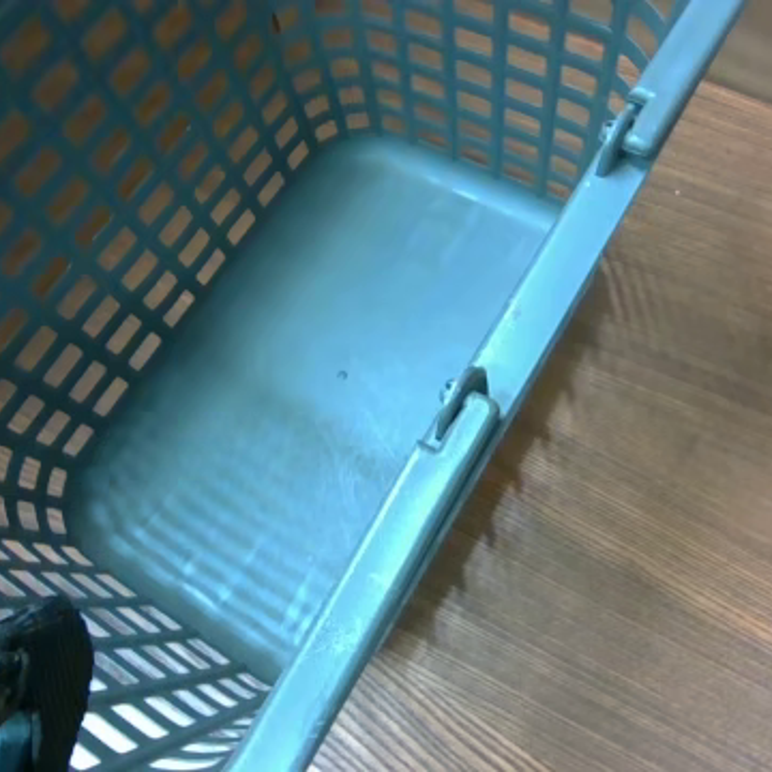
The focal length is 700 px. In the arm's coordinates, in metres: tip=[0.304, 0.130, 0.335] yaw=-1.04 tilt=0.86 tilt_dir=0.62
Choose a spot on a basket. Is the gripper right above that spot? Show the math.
Basket: pixel (187, 236)
Going straight down, the gripper lands at: (508, 667)
Offset right in the picture ≈ -0.197 m
Offset up in the picture ≈ 0.250 m
Picture right, in the arm's axes = (cos(yaw), sin(yaw)) = (cos(-1.04), sin(-1.04)) = (0.506, -0.862)
Picture up, in the arm's axes = (-sin(yaw), cos(yaw)) = (0.862, 0.506)
Move = offset right × picture right + offset up × picture up = -0.197 × (0.506, -0.862) + 0.250 × (0.862, 0.506) = (0.116, 0.296) m
Target = tip + move = (0.304, 0.130) + (0.116, 0.296) = (0.420, 0.426) m
Distance to move = √(0.116² + 0.296²) = 0.318 m
Lined up (within 0.02 m)? 0.318 ≥ 0.02, so no
